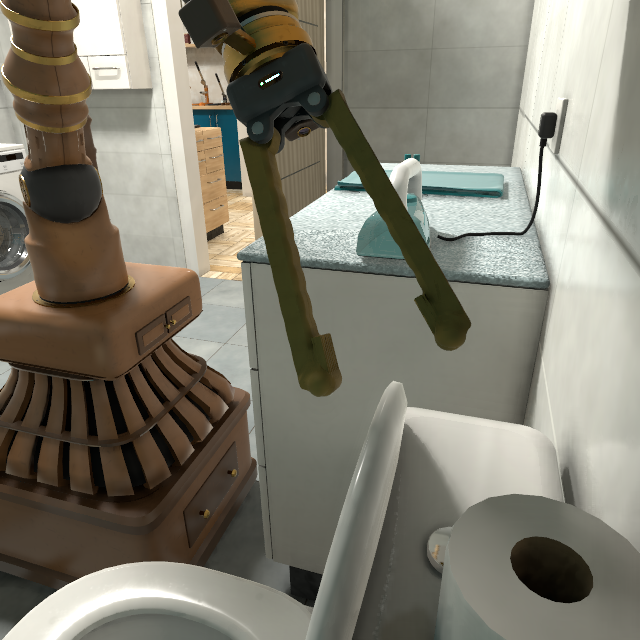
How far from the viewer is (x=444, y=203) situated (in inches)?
47.20

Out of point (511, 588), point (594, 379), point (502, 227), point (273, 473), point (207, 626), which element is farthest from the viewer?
point (273, 473)

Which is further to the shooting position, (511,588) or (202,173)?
(202,173)

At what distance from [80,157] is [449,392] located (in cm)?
82.1

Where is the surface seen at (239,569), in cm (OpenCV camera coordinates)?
(-20.5, 63.6, 128.7)

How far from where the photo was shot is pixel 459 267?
790mm

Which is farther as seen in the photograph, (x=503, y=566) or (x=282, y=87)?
(x=282, y=87)

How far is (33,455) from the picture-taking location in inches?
42.57

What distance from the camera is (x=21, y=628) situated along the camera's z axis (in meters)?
0.708

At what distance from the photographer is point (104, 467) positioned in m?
1.024

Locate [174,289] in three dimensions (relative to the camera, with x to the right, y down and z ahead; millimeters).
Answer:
(-337, -71, 1169)

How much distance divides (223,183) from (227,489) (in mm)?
3066

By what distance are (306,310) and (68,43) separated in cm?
75.7

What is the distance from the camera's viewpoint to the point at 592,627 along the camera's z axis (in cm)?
23.3

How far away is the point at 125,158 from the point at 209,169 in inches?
31.07

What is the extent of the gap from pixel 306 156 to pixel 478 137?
0.827 metres

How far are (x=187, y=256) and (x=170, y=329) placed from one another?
2134mm

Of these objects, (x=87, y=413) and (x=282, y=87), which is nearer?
(x=282, y=87)

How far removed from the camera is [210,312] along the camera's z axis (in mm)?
2731

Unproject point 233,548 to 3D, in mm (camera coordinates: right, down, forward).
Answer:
(-231, 609, 1345)

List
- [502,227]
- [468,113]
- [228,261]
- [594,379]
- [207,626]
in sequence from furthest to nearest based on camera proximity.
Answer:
1. [228,261]
2. [468,113]
3. [502,227]
4. [207,626]
5. [594,379]

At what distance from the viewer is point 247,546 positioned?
135.0cm

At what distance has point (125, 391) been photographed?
3.550ft
